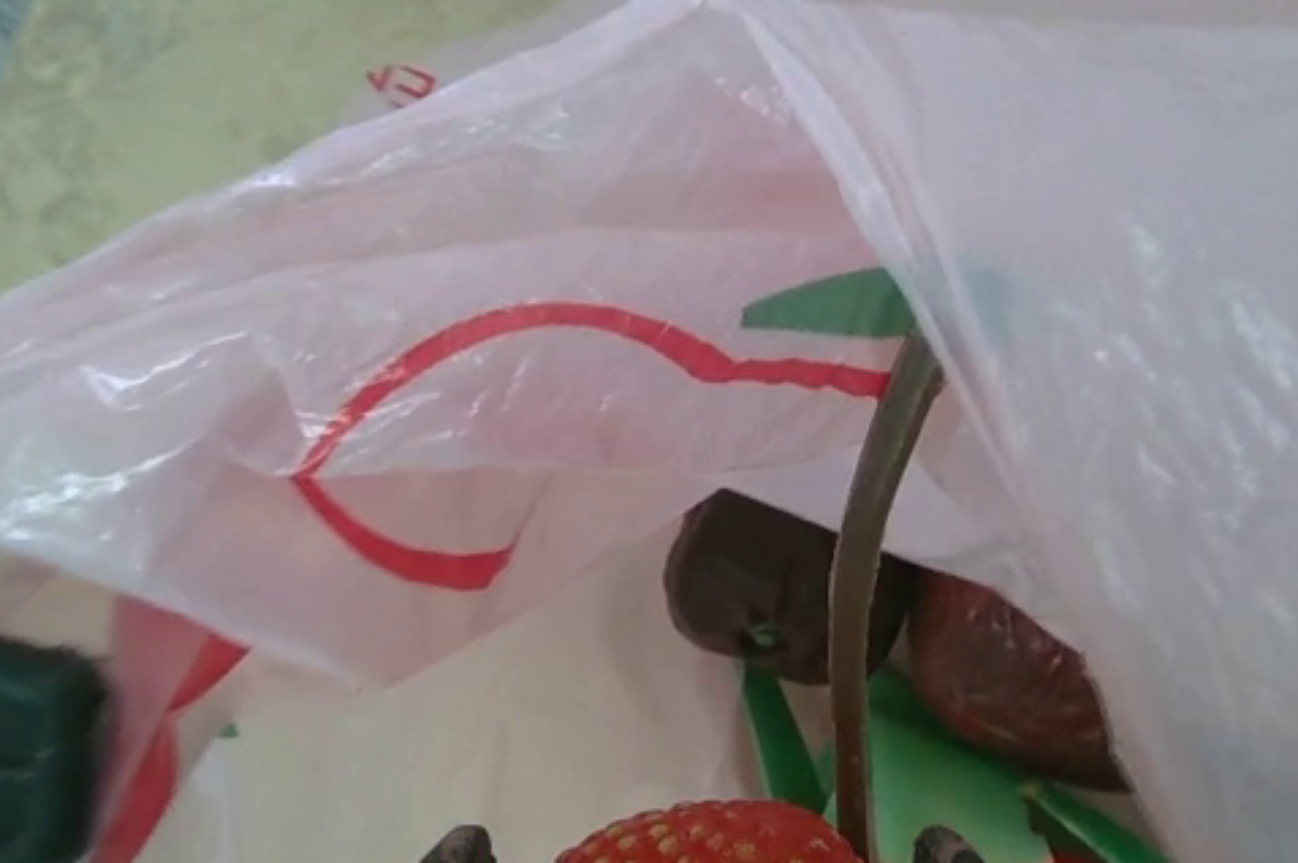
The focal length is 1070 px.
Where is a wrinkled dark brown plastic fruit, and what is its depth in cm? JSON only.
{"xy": [995, 674], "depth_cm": 20.1}
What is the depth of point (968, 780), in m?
0.213
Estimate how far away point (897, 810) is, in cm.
20.9
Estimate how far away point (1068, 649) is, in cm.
19.2
